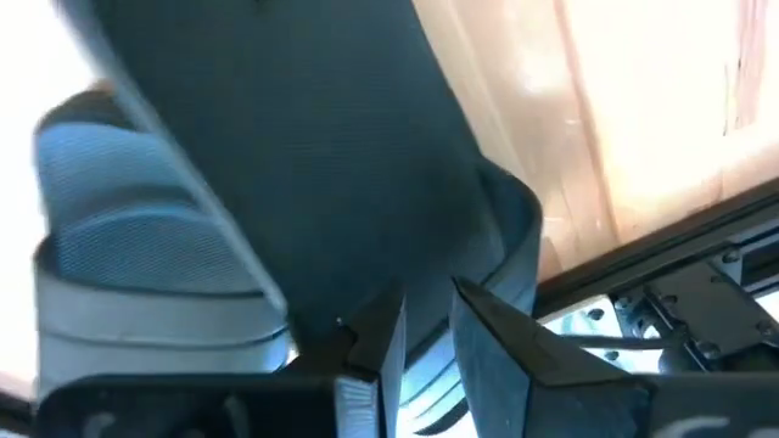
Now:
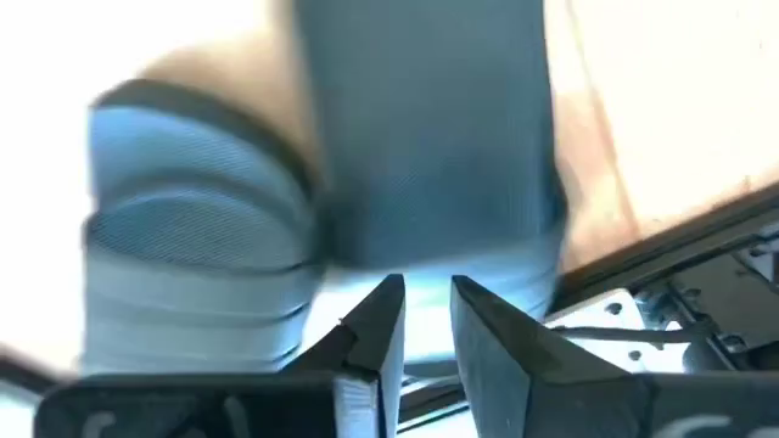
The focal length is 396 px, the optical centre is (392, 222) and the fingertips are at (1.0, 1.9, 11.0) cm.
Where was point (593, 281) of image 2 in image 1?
[574, 287]
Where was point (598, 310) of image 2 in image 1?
[579, 317]
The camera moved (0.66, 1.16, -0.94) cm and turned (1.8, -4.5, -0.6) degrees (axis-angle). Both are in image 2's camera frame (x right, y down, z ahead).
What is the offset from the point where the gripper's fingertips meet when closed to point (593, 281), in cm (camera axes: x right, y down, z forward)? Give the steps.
In image 1: (574, 287)
Lens distortion: small
Without the rotation = (574, 287) rotated by (-1.8, 4.5, 0.6) degrees = (614, 305)
Shift in y = 305 − 281 = 24 px
Pixels from centre = 305 − 222 = 83 px
Depth = (focal length × move down − pixels from centre × move ahead) ÷ shift = (396 × 1.16 − 83 × (-0.94)) ÷ 24 = (459.36 − (-78.02)) ÷ 24 = 537.38 ÷ 24 = 22.4 cm
Right of the camera = (x − centre x) × depth ÷ focal length = (593 − 392) × 22.4 ÷ 396 = 11.4 cm
Down from the camera = (y − centre y) × depth ÷ focal length = (281 − 222) × 22.4 ÷ 396 = 3.3 cm
Offset = (right, down, depth) − fingertips = (11.4, 3.3, 22.4) − (1.0, 1.9, 11.0) = (10.4, 1.4, 11.4) cm
Would closing now pinch that exact spot? no
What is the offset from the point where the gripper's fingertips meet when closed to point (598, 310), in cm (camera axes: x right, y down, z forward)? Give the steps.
In image 1: (579, 317)
Lens distortion: small
Without the rotation = (579, 317) rotated by (-1.8, 4.5, 0.6) degrees = (619, 337)
Shift in y = 337 − 310 = 27 px
Pixels from centre = 337 − 222 = 115 px
Depth = (focal length × move down − pixels from centre × move ahead) ÷ shift = (396 × 1.16 − 115 × (-0.94)) ÷ 27 = (459.36 − (-108.1)) ÷ 27 = 567.46 ÷ 27 = 21.0 cm
Right of the camera ≈ 11.0 cm
Down from the camera ≈ 4.8 cm
Offset = (right, down, depth) − fingertips = (11.0, 4.8, 21.0) − (1.0, 1.9, 11.0) = (10.0, 2.9, 10.0) cm
Would closing now pinch that exact spot? no
